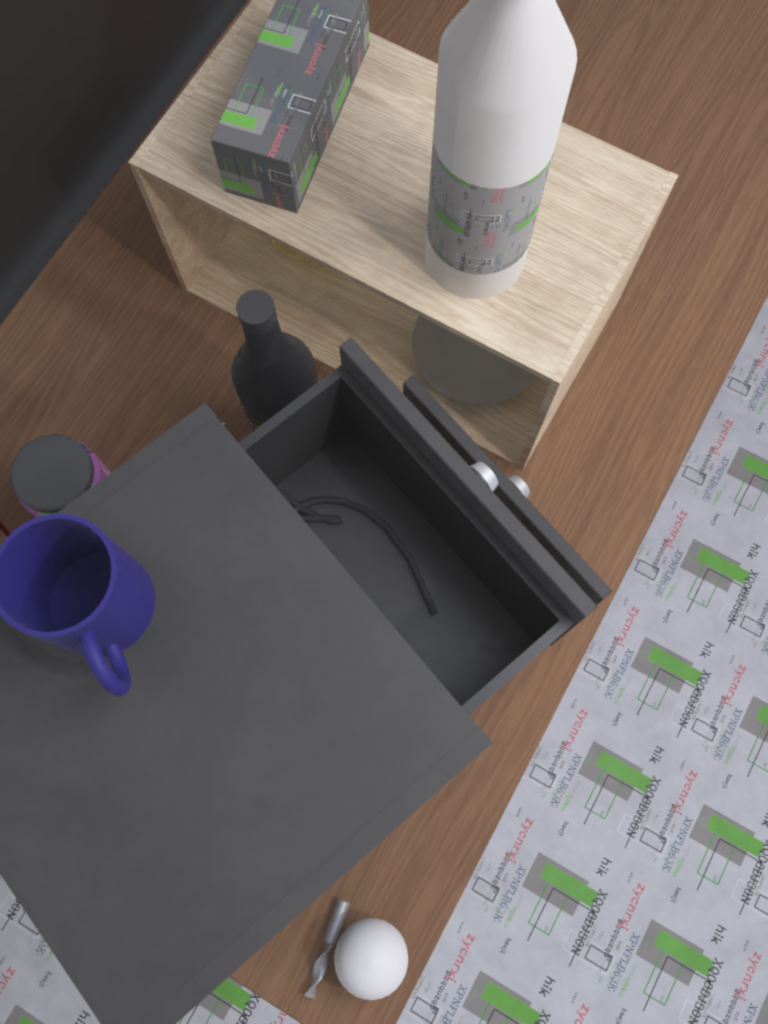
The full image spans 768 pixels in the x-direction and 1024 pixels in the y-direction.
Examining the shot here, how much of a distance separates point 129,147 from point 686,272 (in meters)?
0.699

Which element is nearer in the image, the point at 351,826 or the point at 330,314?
the point at 351,826

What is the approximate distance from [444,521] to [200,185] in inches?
15.02

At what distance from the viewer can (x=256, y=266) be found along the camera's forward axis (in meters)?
1.055

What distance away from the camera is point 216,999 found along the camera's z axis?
61.04 inches

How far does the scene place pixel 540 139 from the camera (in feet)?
1.992

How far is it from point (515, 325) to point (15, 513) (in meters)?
0.569

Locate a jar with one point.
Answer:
(54,473)

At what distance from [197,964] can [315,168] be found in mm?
648

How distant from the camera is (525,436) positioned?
3.264 ft

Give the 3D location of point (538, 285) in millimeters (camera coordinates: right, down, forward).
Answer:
(135, -197, 797)

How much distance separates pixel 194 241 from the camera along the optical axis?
3.295 feet

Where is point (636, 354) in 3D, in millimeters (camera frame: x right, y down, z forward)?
(284, -177, 1030)

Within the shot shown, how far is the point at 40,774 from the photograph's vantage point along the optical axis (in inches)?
23.02

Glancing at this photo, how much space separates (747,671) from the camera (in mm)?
1698

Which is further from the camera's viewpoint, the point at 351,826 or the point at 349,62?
the point at 349,62

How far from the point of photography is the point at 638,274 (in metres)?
1.058

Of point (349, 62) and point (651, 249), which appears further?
point (651, 249)
